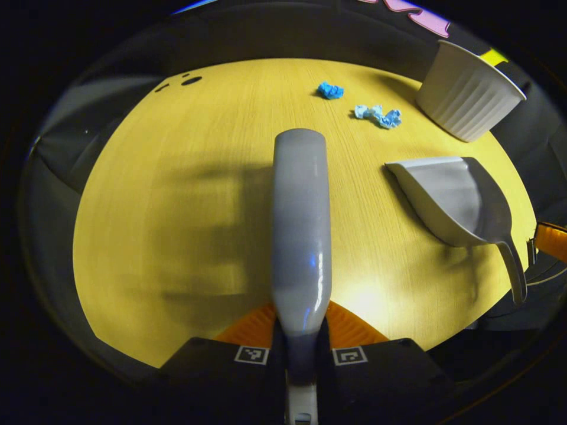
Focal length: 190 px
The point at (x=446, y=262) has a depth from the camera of 16 cm.
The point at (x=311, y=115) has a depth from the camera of 24 cm.
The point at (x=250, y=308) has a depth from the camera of 14 cm.
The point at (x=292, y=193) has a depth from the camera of 12 cm.
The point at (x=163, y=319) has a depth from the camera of 13 cm.
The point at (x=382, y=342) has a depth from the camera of 6 cm.
